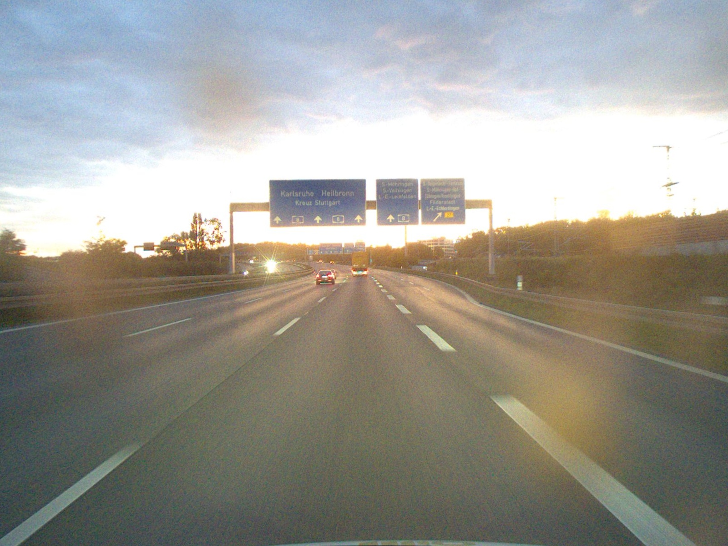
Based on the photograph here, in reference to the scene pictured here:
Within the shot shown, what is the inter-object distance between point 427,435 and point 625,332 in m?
11.7

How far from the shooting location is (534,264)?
2746 inches

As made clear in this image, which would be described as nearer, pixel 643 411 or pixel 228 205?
pixel 643 411

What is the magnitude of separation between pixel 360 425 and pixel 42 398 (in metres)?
4.23

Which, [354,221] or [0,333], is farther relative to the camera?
[354,221]

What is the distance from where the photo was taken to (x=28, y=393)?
962 cm

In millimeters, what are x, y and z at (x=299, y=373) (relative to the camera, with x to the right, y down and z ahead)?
(-990, 1476, 11335)

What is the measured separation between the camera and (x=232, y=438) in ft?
22.6

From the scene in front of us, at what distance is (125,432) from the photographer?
7150 mm

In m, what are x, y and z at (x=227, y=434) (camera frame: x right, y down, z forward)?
(-1.30, 1.47, 7.05)

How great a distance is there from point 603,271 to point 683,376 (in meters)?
42.0

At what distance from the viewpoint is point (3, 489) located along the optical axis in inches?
210

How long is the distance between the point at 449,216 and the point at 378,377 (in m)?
58.6

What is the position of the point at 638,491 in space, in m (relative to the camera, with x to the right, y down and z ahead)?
(1.95, 1.48, 5.20)

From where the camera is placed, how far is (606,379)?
1059 centimetres

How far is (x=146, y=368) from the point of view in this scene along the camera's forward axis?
39.2 ft

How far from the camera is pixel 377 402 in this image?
8.72m

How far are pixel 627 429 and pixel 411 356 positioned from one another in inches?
256

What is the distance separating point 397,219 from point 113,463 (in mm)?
63025

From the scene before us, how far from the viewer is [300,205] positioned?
225 ft

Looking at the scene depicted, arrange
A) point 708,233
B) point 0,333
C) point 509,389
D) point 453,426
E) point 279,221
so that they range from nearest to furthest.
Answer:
point 453,426 < point 509,389 < point 0,333 < point 708,233 < point 279,221

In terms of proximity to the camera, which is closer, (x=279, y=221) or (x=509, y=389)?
(x=509, y=389)

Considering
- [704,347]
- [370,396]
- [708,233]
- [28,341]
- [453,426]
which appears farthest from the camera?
[708,233]
